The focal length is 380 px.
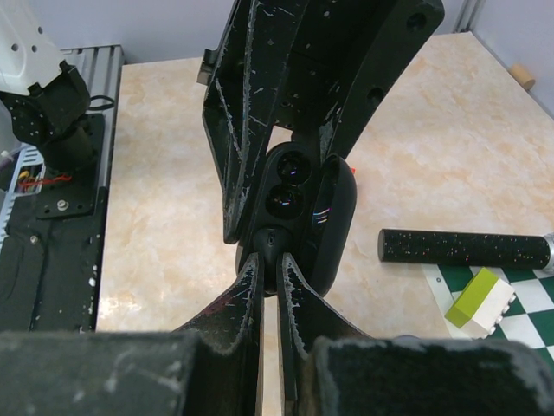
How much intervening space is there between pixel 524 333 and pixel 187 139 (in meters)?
0.502

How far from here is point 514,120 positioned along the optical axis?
605 millimetres

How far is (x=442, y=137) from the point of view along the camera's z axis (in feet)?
1.902

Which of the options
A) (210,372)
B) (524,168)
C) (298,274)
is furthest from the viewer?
(524,168)

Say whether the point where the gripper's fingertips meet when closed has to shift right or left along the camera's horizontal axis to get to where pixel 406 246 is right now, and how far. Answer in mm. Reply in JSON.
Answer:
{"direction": "right", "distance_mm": 149}

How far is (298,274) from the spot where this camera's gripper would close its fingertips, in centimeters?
3.3

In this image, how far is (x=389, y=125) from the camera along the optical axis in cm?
59.6

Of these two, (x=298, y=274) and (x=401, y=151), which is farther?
(x=401, y=151)

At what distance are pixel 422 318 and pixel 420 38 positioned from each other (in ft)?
1.103

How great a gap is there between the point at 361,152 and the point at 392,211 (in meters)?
0.111

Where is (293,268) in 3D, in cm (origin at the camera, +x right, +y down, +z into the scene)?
(0.5, 2.0, 12.2)

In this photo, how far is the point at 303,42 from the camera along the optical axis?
0.167 meters

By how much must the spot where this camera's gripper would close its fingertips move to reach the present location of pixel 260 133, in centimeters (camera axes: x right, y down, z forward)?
(-0.5, -5.2, 0.4)

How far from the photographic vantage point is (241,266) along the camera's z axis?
6.21 inches

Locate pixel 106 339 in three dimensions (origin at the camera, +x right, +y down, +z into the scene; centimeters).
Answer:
(-1.5, 1.2, 3.4)

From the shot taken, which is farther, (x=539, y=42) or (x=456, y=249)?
(x=539, y=42)

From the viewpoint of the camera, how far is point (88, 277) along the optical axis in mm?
435

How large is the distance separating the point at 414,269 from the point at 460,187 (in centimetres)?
15.8

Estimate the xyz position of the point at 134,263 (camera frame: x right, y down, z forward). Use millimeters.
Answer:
(-169, 67, 447)

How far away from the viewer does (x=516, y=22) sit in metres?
0.693

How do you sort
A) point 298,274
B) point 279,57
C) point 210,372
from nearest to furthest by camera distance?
point 210,372, point 298,274, point 279,57

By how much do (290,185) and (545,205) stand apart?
0.498m

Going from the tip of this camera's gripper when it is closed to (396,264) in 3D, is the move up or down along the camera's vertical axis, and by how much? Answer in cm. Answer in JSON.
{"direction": "down", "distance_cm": 4.7}

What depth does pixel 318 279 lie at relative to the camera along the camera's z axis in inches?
5.63

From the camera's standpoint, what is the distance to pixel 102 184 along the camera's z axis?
20.55 inches

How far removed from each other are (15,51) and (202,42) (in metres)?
0.430
